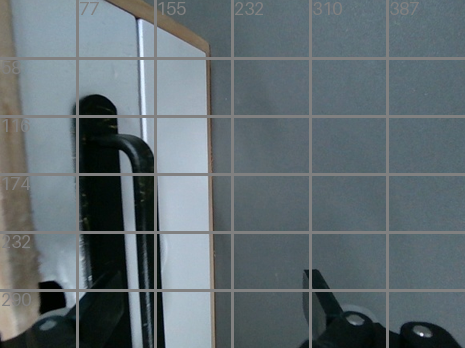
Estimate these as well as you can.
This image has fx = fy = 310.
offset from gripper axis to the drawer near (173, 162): left: 36mm, up: 64mm
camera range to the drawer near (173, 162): 241mm
